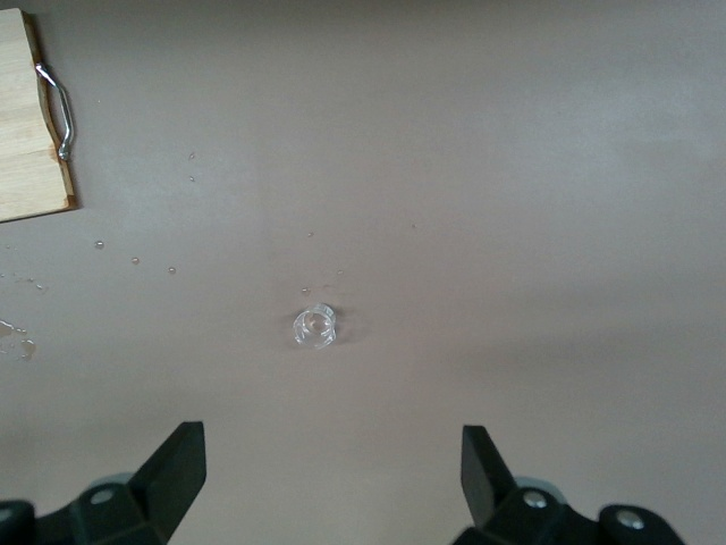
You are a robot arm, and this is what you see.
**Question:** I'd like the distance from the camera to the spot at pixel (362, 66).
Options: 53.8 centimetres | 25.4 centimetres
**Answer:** 53.8 centimetres

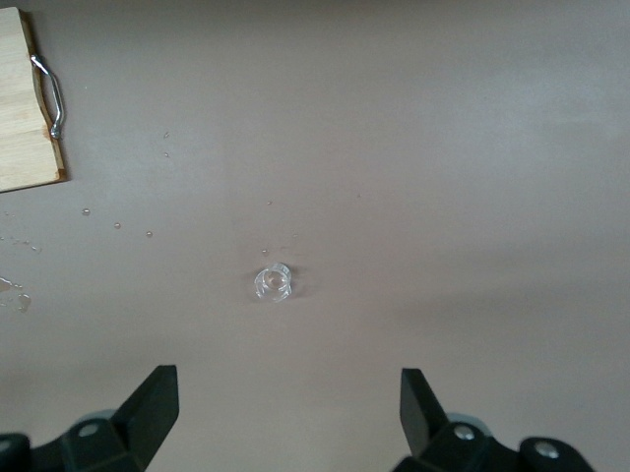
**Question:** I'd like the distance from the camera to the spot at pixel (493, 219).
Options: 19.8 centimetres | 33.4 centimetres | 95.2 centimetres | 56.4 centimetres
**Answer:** 56.4 centimetres

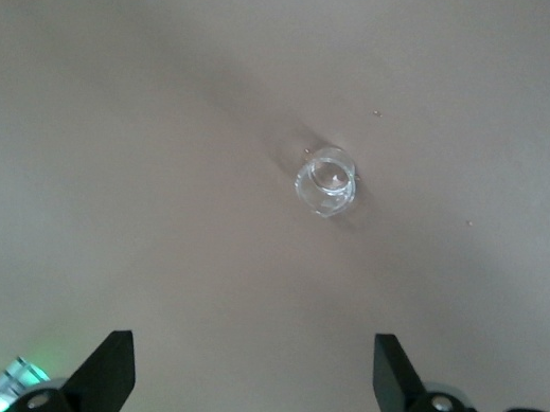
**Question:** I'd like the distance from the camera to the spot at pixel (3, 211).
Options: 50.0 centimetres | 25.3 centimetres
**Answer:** 50.0 centimetres

